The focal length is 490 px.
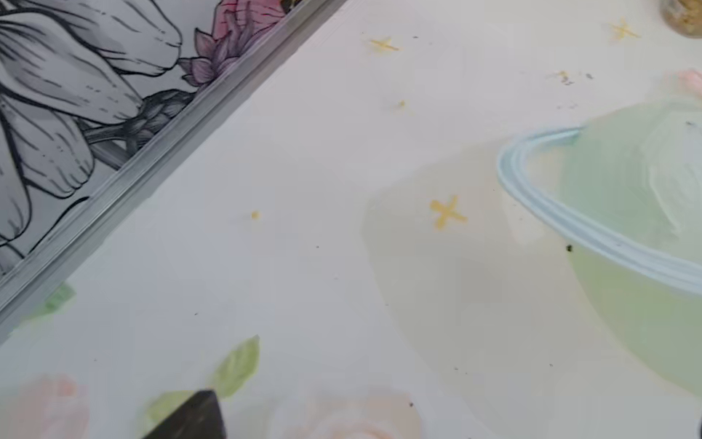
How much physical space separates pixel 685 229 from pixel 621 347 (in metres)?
0.09

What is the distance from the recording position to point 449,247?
29.4cm

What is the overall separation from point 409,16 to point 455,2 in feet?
0.14

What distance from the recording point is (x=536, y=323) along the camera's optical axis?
269 millimetres

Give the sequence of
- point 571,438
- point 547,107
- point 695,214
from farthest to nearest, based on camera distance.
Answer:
point 547,107, point 695,214, point 571,438

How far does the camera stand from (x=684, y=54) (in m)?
0.34

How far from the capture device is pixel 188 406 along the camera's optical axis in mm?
101

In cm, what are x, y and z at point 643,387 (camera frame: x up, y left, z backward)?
(-8.6, -15.6, -24.9)

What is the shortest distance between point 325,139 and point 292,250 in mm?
75

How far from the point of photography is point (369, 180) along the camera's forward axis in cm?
31.8

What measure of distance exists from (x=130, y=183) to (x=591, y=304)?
0.944ft

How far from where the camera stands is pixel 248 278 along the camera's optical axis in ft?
0.99

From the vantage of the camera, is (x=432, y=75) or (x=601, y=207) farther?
(x=432, y=75)

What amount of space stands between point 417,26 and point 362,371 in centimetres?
24.2

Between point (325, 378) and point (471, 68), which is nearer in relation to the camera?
point (325, 378)

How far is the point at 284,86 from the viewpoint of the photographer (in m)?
0.36

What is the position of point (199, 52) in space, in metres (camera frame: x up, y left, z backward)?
(0.107, 0.097, -0.351)

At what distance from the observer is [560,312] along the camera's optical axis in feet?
0.89

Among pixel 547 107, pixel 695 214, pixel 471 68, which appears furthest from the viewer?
pixel 471 68

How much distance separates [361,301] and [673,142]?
24.0cm

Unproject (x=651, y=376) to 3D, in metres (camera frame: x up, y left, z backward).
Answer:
(-0.081, -0.163, -0.250)

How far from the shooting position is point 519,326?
0.886ft

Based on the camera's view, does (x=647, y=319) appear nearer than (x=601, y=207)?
Yes
